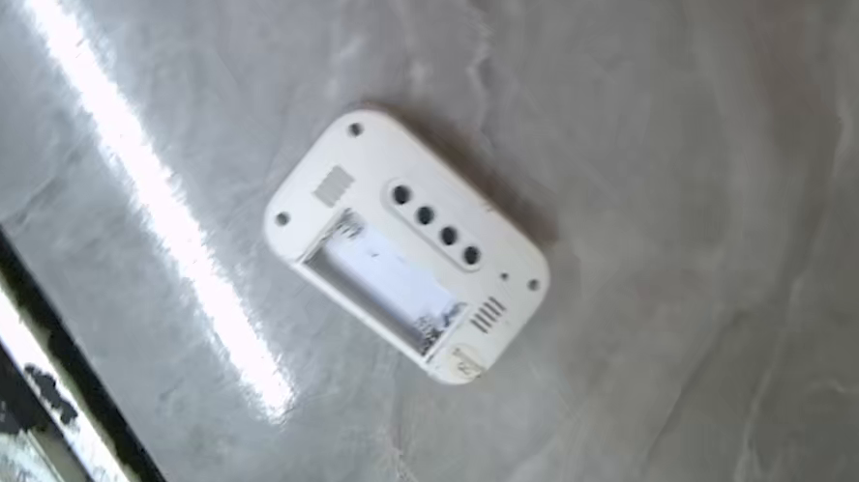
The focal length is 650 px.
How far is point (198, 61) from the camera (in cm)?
21.7
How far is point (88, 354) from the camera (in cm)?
22.3
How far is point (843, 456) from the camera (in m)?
0.298
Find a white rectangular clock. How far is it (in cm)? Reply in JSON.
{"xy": [407, 247], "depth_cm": 21.0}
